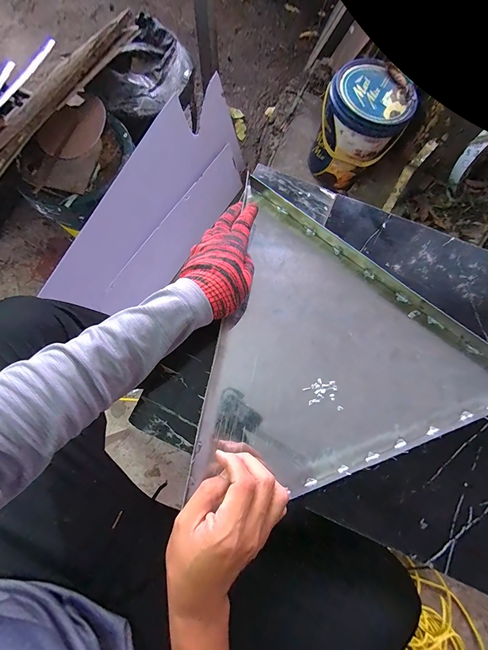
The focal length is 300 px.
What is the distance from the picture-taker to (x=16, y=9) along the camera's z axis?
1387 millimetres

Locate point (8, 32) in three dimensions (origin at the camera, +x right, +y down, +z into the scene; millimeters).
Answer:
(-1015, -1262, 1287)

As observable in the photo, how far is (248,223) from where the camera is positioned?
37.8 cm

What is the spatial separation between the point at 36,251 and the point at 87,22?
1.197 m

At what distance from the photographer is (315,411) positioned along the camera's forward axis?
364 mm

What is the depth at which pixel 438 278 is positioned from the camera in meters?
0.419

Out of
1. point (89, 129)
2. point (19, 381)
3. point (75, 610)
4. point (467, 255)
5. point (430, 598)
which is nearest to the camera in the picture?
point (19, 381)

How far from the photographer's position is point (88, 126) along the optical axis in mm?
767

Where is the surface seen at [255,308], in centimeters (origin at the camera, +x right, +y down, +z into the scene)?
(1.5, -2.2, 39.7)

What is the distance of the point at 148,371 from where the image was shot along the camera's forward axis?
1.062 ft

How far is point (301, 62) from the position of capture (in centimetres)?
133.1

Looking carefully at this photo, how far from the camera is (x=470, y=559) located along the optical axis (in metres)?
0.331

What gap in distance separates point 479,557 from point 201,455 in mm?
329

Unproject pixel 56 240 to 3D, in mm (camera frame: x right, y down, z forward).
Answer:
(-644, -292, 1027)

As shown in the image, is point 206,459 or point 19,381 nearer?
point 19,381

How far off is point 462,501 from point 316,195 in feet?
1.432

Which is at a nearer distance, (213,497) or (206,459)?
(213,497)

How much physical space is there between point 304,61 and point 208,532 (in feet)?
5.779

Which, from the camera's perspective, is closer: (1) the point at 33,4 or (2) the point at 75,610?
(2) the point at 75,610

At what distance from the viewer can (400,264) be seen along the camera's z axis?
421 mm

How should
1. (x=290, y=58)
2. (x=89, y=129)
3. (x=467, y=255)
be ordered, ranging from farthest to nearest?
(x=290, y=58) > (x=89, y=129) > (x=467, y=255)

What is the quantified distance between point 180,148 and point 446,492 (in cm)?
95.9

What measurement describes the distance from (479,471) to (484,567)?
9.8 centimetres
